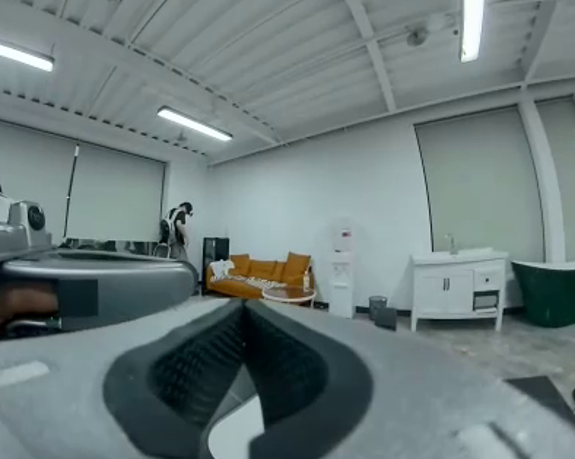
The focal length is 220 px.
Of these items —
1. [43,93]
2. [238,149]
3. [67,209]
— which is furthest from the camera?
[238,149]

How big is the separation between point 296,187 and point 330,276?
5.393 feet

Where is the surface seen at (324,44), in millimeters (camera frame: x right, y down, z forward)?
(488, -1902, 1857)

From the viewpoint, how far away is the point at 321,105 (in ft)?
10.14

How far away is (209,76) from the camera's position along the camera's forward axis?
214.9 cm

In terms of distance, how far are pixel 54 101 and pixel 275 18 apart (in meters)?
3.48

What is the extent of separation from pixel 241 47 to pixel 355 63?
135.8cm

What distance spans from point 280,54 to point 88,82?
2.56m

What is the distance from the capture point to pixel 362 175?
134.24 inches

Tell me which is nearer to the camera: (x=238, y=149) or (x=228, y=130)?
(x=228, y=130)

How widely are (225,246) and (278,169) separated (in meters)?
2.02

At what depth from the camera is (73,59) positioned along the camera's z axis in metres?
1.26

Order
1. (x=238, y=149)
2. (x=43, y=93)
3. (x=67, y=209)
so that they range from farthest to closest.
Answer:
(x=238, y=149)
(x=67, y=209)
(x=43, y=93)

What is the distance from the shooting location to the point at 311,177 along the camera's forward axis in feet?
12.51

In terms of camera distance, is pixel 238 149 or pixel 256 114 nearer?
pixel 256 114

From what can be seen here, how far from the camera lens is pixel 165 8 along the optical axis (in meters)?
1.11

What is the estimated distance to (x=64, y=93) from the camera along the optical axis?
173.9 centimetres

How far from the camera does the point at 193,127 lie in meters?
2.63

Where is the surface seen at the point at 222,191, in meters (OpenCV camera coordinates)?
(-1.479, -0.861, 4.837)

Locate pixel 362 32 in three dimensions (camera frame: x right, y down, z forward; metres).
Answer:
(0.775, -1.701, 1.514)

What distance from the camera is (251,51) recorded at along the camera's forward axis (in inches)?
73.36

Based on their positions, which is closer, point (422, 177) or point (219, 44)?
point (219, 44)

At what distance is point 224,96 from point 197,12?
1391mm
